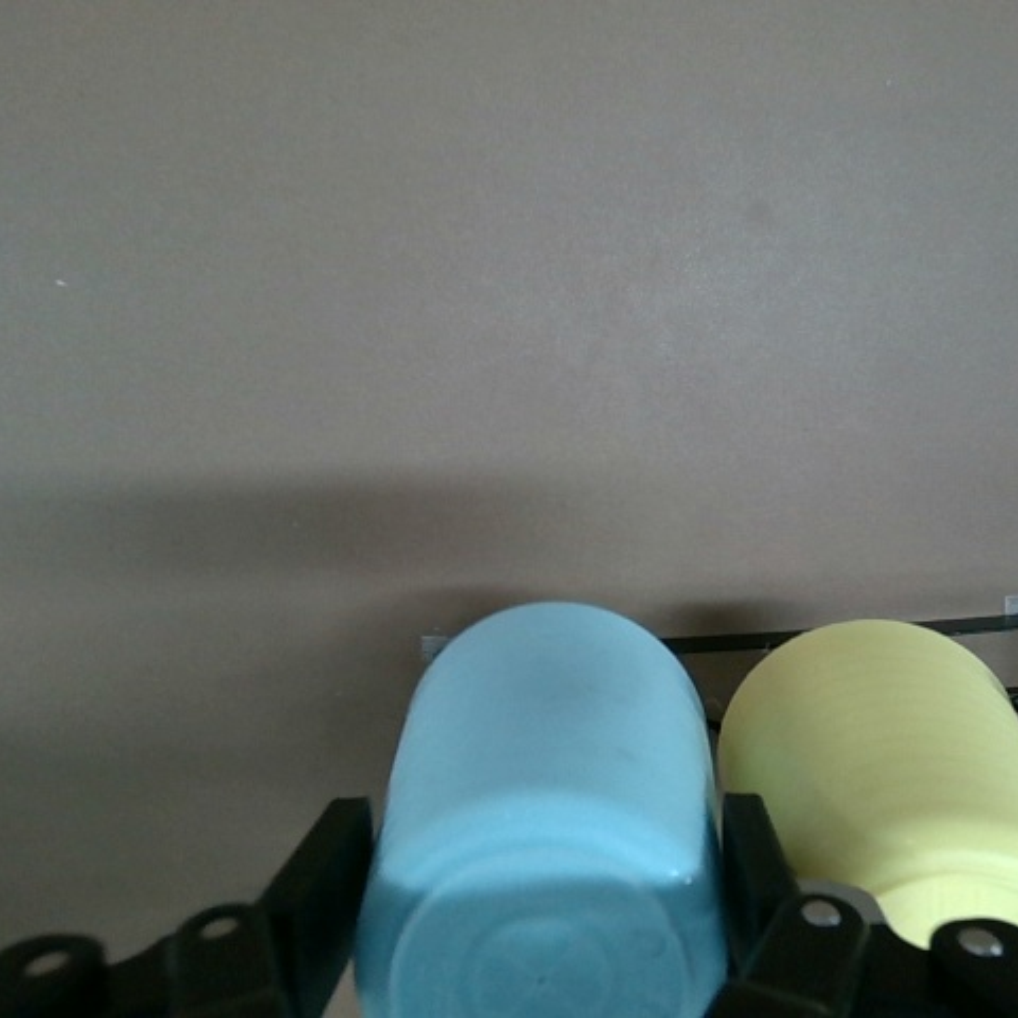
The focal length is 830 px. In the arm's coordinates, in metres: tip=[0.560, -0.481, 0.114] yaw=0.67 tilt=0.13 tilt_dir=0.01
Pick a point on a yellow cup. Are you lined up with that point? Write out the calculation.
Yellow cup: pixel (883, 747)
Where the gripper would land: (548, 829)
Offset right in the picture ≈ 0.065 m
Offset up in the picture ≈ 0.017 m
Picture right, in the arm's axes = (cos(yaw), sin(yaw)) = (cos(0.67), sin(0.67)) = (0.784, 0.621)
Picture up, in the arm's axes = (-sin(yaw), cos(yaw)) = (-0.621, 0.784)
Move = offset right · picture right + offset up · picture up = 0.065 · (0.784, 0.621) + 0.017 · (-0.621, 0.784) = (0.040, 0.054) m
Target = tip + move = (0.560, -0.481) + (0.040, 0.054) = (0.600, -0.427) m
Length of the move = √(0.040² + 0.054²) = 0.067 m
Lined up (within 0.02 m)? 0.067 ≥ 0.02, so no
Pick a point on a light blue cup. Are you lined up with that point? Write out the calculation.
Light blue cup: pixel (543, 885)
Where the gripper would land: (548, 829)
Offset right in the picture ≈ -0.002 m
Offset up in the picture ≈ 0.015 m (measured in the arm's xy plane; from this camera angle, the point appears below the landing spot)
Picture right, in the arm's axes = (cos(yaw), sin(yaw)) = (cos(0.67), sin(0.67)) = (0.784, 0.621)
Picture up, in the arm's axes = (-sin(yaw), cos(yaw)) = (-0.621, 0.784)
Move = offset right · picture right + offset up · picture up = -0.002 · (0.784, 0.621) + 0.015 · (-0.621, 0.784) = (-0.011, 0.011) m
Target = tip + move = (0.560, -0.481) + (-0.011, 0.011) = (0.549, -0.470) m
Length of the move = √((-0.011)² + 0.011²) = 0.016 m
Lined up (within 0.02 m)? 0.016 < 0.02, so yes
